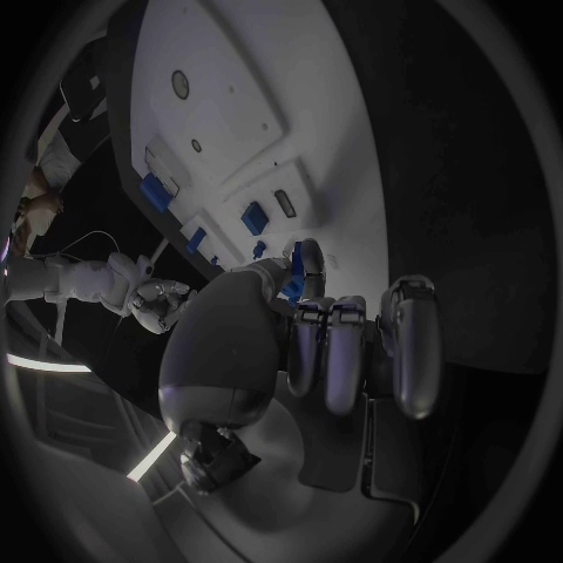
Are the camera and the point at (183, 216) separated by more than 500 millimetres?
No
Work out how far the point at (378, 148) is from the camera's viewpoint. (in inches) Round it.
It's about 3 inches away.
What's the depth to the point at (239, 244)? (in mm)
Around 253 millimetres.
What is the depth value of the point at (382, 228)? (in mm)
Around 111 millimetres.
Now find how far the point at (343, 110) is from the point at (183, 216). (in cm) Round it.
It comes to 32 centimetres.
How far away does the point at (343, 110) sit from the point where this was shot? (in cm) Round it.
Estimated at 7 centimetres.
